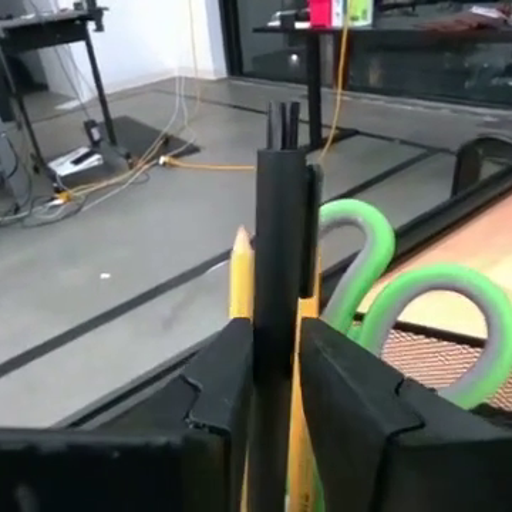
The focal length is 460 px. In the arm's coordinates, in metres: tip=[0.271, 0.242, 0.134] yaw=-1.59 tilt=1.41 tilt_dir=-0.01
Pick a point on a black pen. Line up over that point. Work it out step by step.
Black pen: at (276, 212)
Where the gripper would land: (268, 341)
Offset right in the image ≈ 0.003 m
Offset up in the image ≈ 0.001 m
Image right, in the arm's axes = (cos(yaw), sin(yaw)) = (cos(-1.59), sin(-1.59)) = (-0.019, -1.000)
Image up, in the arm's axes = (-sin(yaw), cos(yaw)) = (1.000, -0.019)
Move = offset right × image right + offset up × image up = 0.003 × (-0.019, -1.000) + 0.001 × (1.000, -0.019) = (0.001, -0.003) m
Goal = tip + move = (0.271, 0.242) + (0.001, -0.003) = (0.272, 0.239) m
Length of the move = √(0.001² + (-0.003)²) = 0.003 m
Lined up to begin with (within 0.02 m)? 0.003 < 0.02, so yes
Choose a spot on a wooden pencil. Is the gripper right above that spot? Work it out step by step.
Wooden pencil: at (241, 270)
Where the gripper would land: (268, 341)
Offset right in the image ≈ -0.005 m
Offset up in the image ≈ 0.007 m
Image right, in the arm's axes = (cos(yaw), sin(yaw)) = (cos(-1.59), sin(-1.59)) = (-0.019, -1.000)
Image up, in the arm's axes = (-sin(yaw), cos(yaw)) = (1.000, -0.019)
Move = offset right × image right + offset up × image up = -0.005 × (-0.019, -1.000) + 0.007 × (1.000, -0.019) = (0.007, 0.005) m
Goal = tip + move = (0.271, 0.242) + (0.007, 0.005) = (0.278, 0.247) m
Length of the move = √(0.007² + 0.005²) = 0.009 m
Lined up (within 0.02 m)? 0.009 < 0.02, so yes
